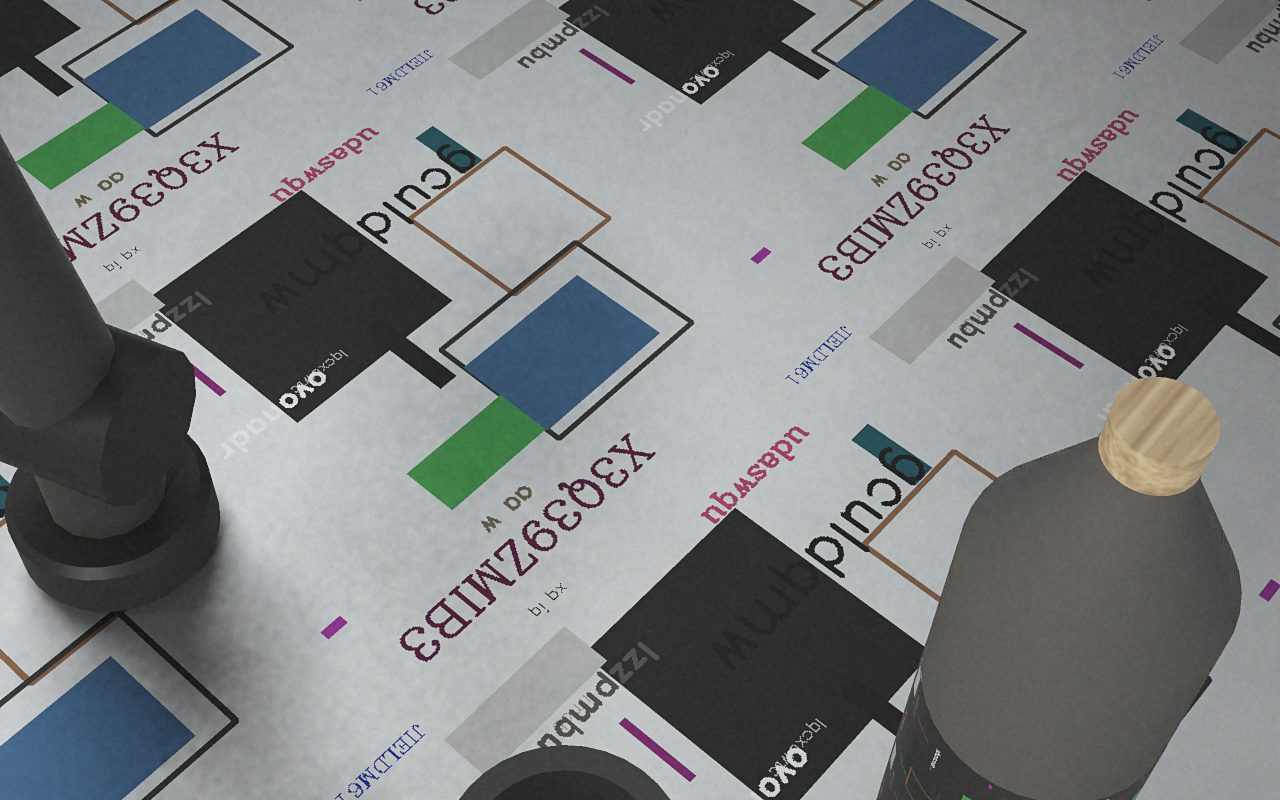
Input: Need depth of the bottle at pixel (x=1075, y=616) from the camera. A rough figure will do.
Output: 523 mm
Input: Does the point at (x=115, y=397) lie beyond 300 mm of the camera?
Output: yep
Input: Is the camera closer to the point at (x=989, y=589) than to the point at (x=129, y=479)?
Output: yep
